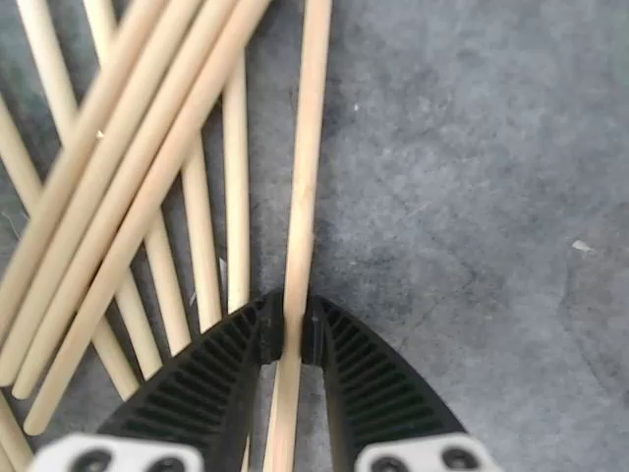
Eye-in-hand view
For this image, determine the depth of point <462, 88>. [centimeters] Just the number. 10.3
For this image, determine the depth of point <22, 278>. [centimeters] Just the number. 10.9
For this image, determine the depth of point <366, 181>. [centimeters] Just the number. 10.9
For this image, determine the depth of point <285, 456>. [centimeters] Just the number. 12.3
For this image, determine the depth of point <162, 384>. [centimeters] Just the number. 8.9
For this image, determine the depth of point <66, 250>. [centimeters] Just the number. 10.6
